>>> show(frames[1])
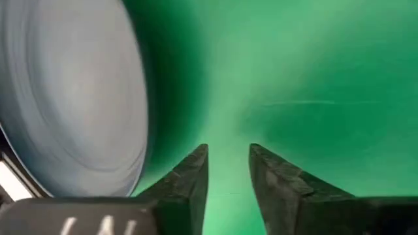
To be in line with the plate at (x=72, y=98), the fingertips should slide 13.6 cm left.
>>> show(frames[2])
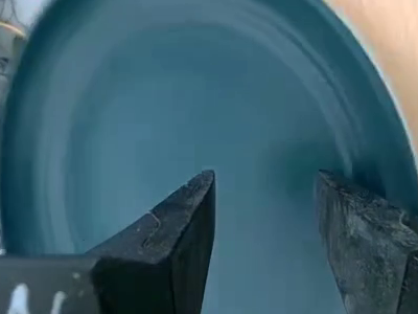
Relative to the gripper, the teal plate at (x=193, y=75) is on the left.
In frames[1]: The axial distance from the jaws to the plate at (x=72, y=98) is 8.9 cm.
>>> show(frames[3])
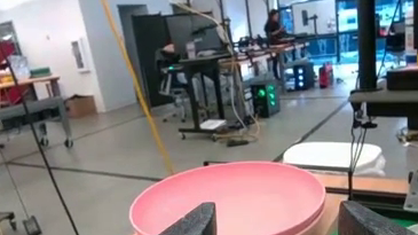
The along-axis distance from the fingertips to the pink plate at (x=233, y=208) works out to 27.6 cm.
